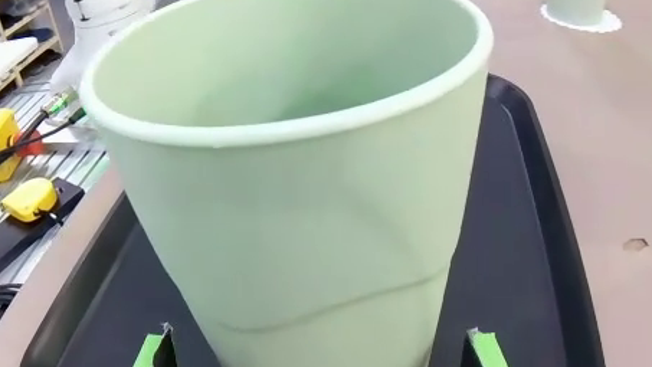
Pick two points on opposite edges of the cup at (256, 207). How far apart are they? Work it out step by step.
Actual span ≈ 6.9 cm
Edges: (125, 184), (455, 243)
Apparent span = √((455 − 125)² + (243 − 184)²) = 335 px
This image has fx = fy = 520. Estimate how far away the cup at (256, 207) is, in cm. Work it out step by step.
Depth = focal length × actual span / apparent span = 520 × 6.9 / 335 = 10.7 cm
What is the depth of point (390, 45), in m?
0.124
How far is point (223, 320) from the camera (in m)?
0.112
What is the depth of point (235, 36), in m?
0.138
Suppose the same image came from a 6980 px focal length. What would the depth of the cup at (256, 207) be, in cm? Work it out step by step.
Depth = focal length × actual span / apparent span = 6980 × 6.9 / 335 = 143.8 cm
